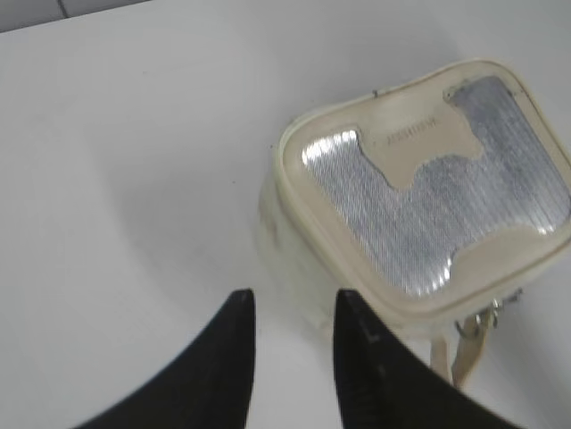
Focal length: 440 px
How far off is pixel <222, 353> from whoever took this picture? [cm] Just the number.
8.4
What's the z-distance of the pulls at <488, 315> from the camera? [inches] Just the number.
14.2
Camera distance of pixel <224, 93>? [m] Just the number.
0.408
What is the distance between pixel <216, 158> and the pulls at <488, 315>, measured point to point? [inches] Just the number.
10.3
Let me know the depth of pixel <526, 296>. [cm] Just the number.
37.7
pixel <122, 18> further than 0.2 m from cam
yes
